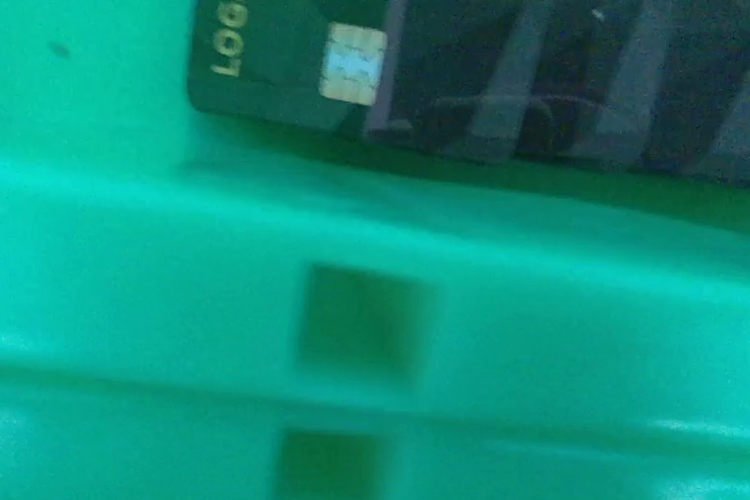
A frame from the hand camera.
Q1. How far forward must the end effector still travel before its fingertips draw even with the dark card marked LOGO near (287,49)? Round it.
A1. 2 centimetres.

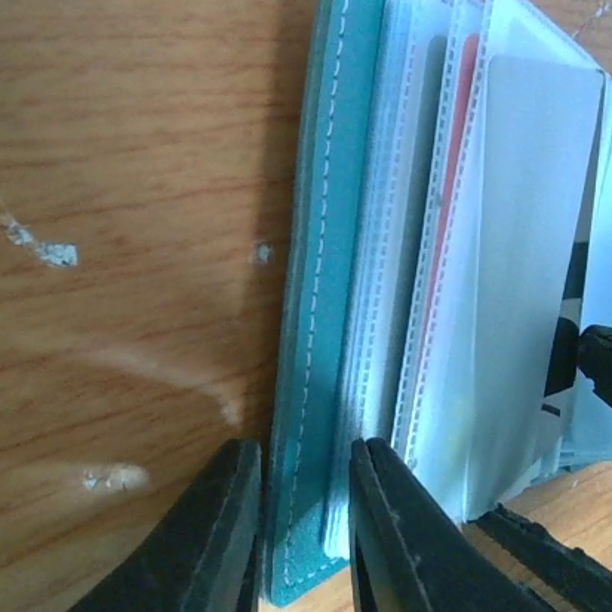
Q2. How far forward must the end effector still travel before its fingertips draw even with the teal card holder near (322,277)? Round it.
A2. 1 centimetre.

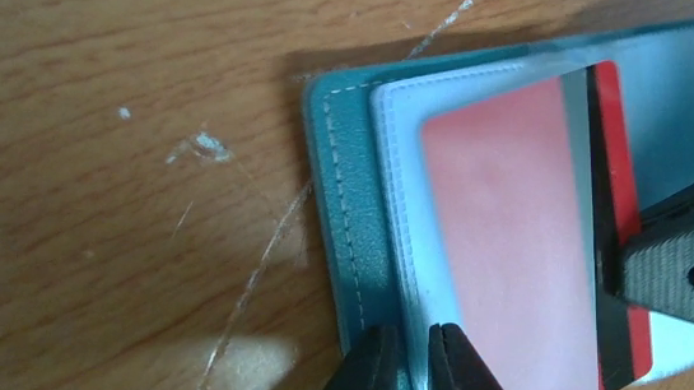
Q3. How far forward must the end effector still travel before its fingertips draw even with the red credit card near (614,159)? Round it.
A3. 4 centimetres.

